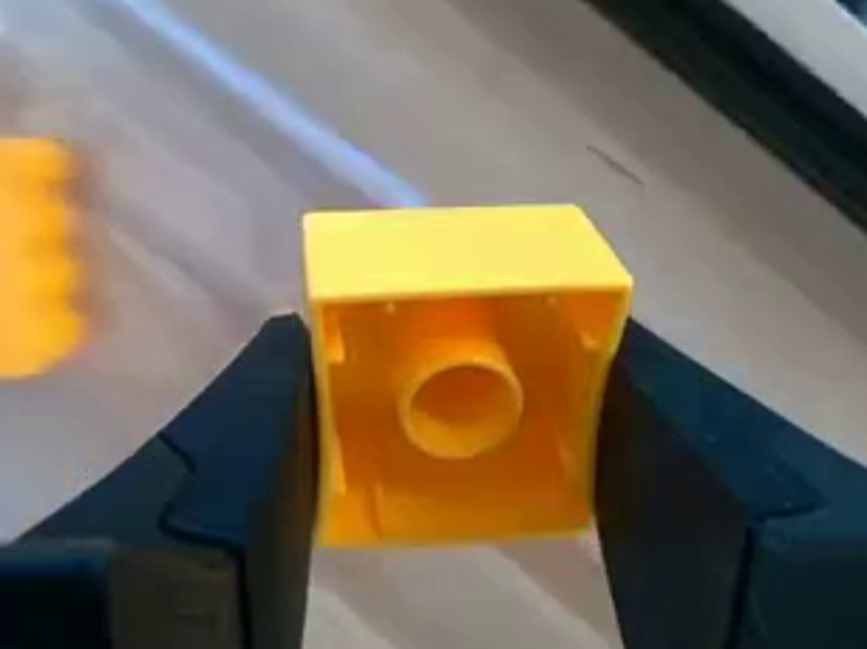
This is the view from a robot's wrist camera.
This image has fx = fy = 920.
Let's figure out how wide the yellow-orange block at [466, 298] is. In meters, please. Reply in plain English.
Edge to edge, the yellow-orange block at [466, 298] spans 0.029 meters.
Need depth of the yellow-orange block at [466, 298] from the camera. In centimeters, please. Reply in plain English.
Relative to the camera, the yellow-orange block at [466, 298] sits at a depth of 8.9 centimeters.
